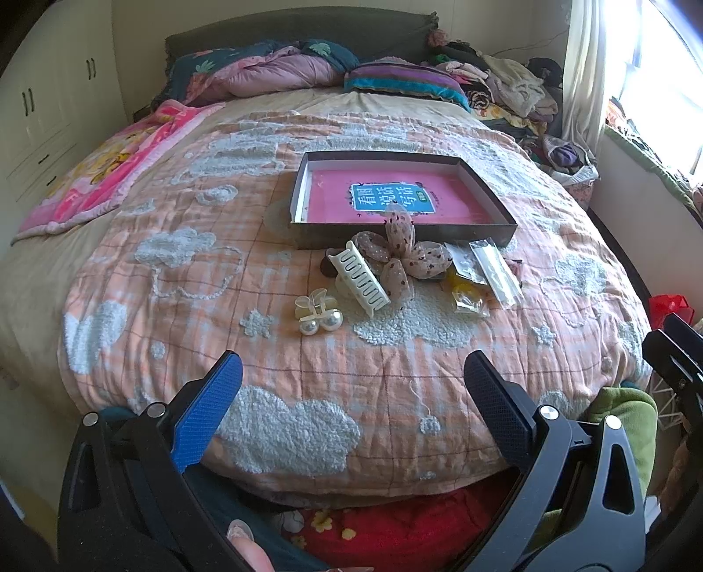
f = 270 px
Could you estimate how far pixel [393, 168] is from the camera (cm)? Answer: It's about 47.4 centimeters away.
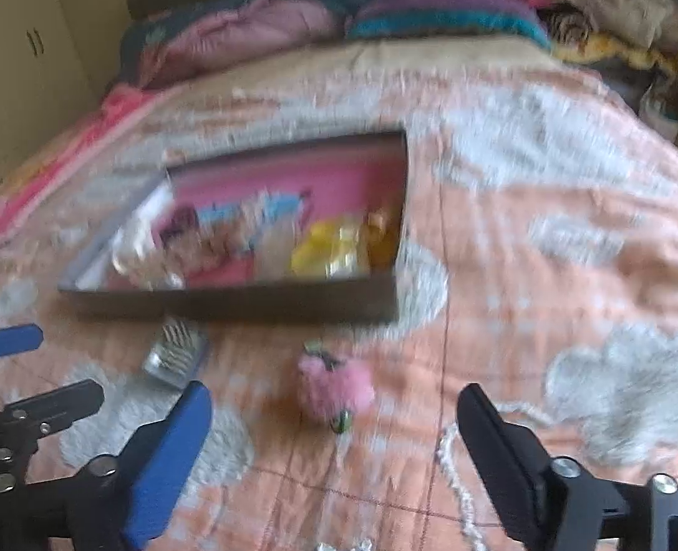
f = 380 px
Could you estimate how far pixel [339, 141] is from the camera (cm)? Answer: It's about 38.8 centimeters away.
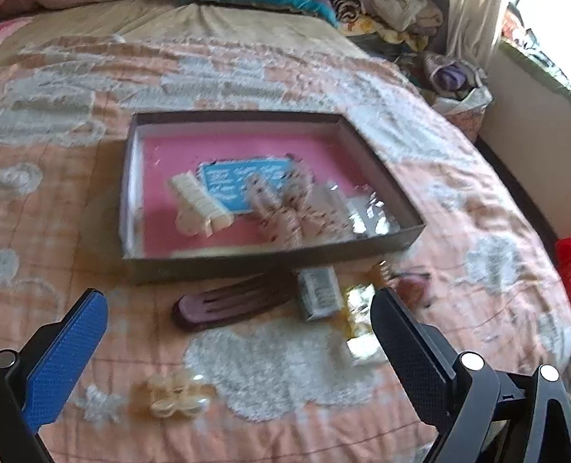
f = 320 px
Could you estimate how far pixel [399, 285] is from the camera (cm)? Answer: It's about 30.8 centimeters away.
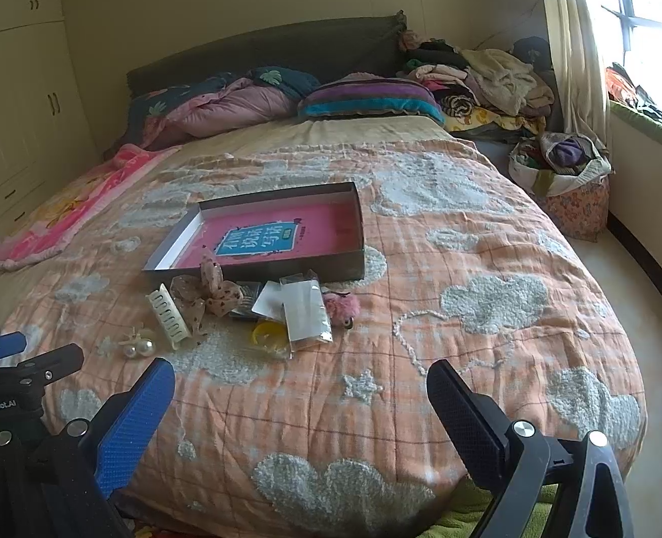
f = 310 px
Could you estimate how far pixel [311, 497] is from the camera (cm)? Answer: It's about 20.5 centimeters away.
